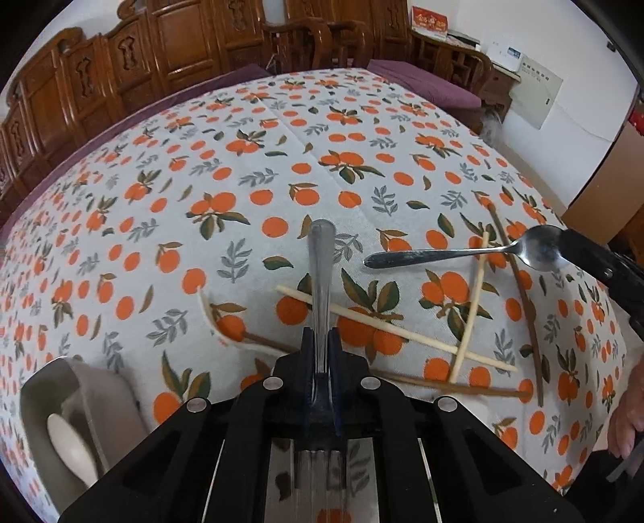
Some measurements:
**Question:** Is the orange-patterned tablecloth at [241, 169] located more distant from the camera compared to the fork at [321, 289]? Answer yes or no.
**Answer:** Yes.

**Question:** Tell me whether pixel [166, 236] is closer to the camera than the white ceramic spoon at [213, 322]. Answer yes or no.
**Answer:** No.

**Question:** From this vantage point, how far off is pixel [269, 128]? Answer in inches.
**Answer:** 10.7 inches.

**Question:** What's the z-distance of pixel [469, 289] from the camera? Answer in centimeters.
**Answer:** 17.2 centimeters.

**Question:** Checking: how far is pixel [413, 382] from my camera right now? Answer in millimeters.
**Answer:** 140 millimeters.

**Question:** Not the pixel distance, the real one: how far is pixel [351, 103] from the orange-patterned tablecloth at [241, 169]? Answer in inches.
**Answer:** 8.9 inches.

